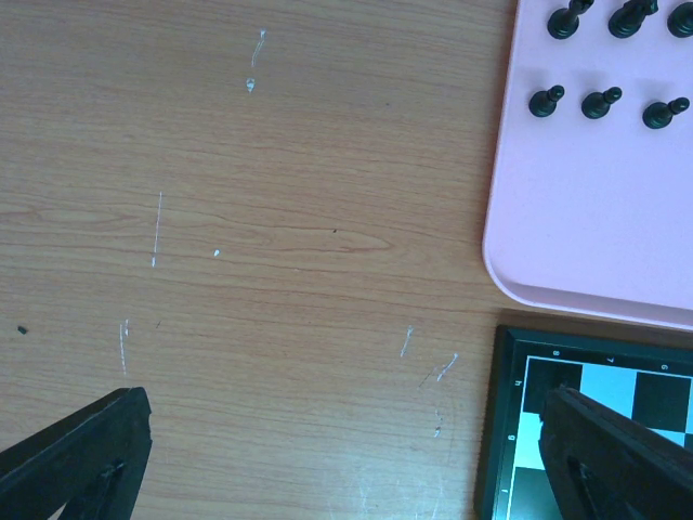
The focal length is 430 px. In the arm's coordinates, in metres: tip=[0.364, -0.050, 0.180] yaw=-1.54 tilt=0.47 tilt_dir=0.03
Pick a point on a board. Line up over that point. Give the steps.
Board: pixel (636, 379)
Spot straight below the gripper: (345, 327)
Offset right in the image ≈ 0.168 m
Offset up in the image ≈ -0.028 m
Image right, in the arm's axes = (cos(yaw), sin(yaw)) = (cos(-1.54), sin(-1.54)) = (0.031, -1.000)
Image up, in the arm's axes = (-sin(yaw), cos(yaw)) = (1.000, 0.031)
Move = offset right · image right + offset up · image up = 0.168 · (0.031, -1.000) + (-0.028) · (1.000, 0.031) = (-0.023, -0.169) m
Goal = tip + move = (0.364, -0.050) + (-0.023, -0.169) = (0.341, -0.219) m
Distance to move = √((-0.023)² + (-0.169)²) = 0.171 m
Lined up before moving (within 0.02 m)? 0.171 ≥ 0.02, so no
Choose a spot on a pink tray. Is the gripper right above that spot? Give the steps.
Pink tray: pixel (588, 235)
Spot straight below the gripper: (345, 327)
Offset right in the image ≈ 0.149 m
Offset up in the image ≈ 0.056 m
Image right, in the arm's axes = (cos(yaw), sin(yaw)) = (cos(-1.54), sin(-1.54)) = (0.031, -1.000)
Image up, in the arm's axes = (-sin(yaw), cos(yaw)) = (1.000, 0.031)
Move = offset right · image right + offset up · image up = 0.149 · (0.031, -1.000) + 0.056 · (1.000, 0.031) = (0.061, -0.147) m
Goal = tip + move = (0.364, -0.050) + (0.061, -0.147) = (0.425, -0.197) m
Distance to move = √(0.061² + (-0.147)²) = 0.159 m
Lined up (within 0.02 m)? 0.159 ≥ 0.02, so no
